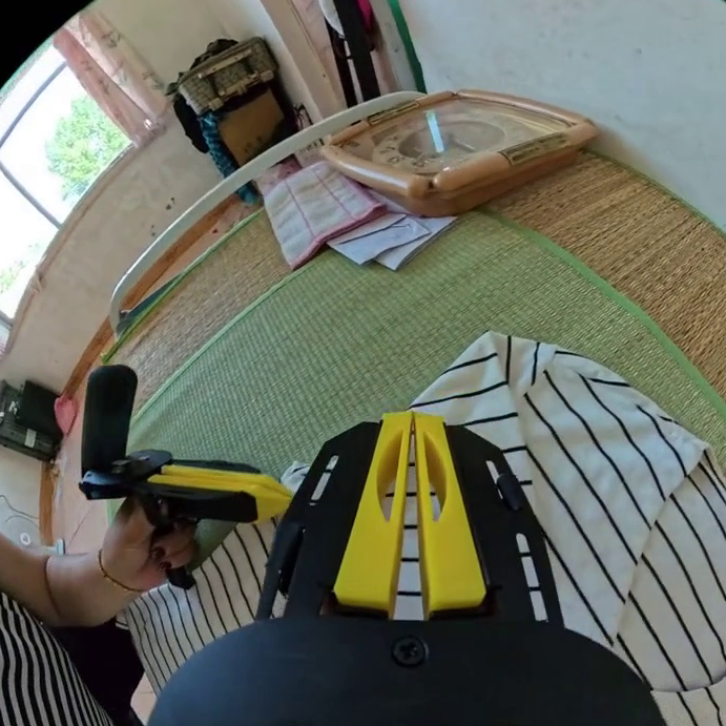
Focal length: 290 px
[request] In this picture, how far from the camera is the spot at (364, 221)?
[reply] Looks like 46.6cm.
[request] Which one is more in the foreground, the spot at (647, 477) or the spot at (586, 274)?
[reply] The spot at (647, 477).
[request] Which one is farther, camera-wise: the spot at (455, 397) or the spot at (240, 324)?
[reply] The spot at (240, 324) is further away.
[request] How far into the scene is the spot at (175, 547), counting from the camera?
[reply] I'd say 25.2cm.
